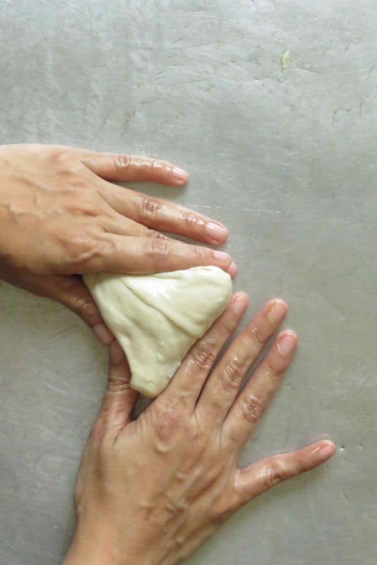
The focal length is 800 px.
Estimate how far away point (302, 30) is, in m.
0.517
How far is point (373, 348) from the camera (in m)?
0.518
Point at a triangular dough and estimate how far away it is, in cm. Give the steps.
Pixel: (159, 317)
Endpoints: (120, 342), (228, 274)
Apparent span = √((228 − 120)² + (342 − 274)²) = 128 px
True span ≈ 7.8 cm
Depth = focal length × true span / apparent span = 800 × 7.8 / 128 = 48.8 cm
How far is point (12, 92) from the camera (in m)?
0.526
